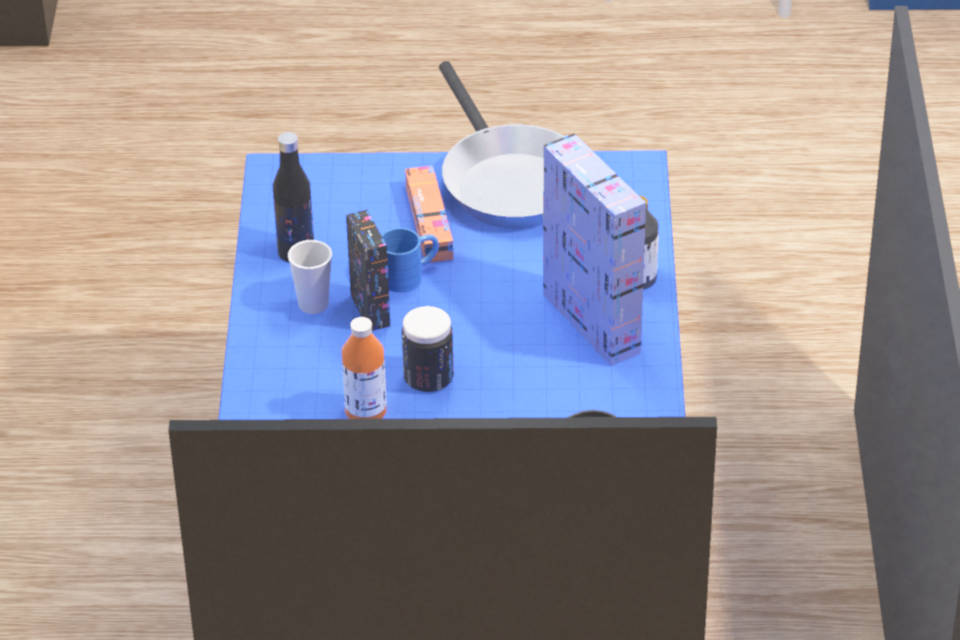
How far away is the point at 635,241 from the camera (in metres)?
4.200

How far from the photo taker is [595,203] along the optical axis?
418.3cm

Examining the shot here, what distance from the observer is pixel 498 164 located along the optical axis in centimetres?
470.8

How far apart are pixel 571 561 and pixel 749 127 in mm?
2054

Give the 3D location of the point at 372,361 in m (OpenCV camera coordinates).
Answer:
(-0.158, 0.061, 4.177)

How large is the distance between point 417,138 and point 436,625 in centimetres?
194.8

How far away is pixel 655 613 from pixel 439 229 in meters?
0.846

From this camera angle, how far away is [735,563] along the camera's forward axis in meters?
4.872

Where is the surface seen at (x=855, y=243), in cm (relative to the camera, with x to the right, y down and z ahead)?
(72.8, -14.8, 550.0)

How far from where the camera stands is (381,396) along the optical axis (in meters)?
4.235

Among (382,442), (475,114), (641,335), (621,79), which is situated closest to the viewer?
(382,442)

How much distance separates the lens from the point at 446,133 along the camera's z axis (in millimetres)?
5775

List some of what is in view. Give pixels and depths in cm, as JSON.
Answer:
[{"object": "cup", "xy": [311, 275], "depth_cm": 437.7}, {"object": "bottle", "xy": [291, 198], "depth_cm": 444.3}]

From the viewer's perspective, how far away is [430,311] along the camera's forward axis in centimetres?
426.9

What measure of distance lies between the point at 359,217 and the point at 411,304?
0.183 metres

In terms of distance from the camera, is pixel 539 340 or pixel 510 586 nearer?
pixel 510 586

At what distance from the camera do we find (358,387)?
4.205 m

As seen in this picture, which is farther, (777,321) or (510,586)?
(777,321)
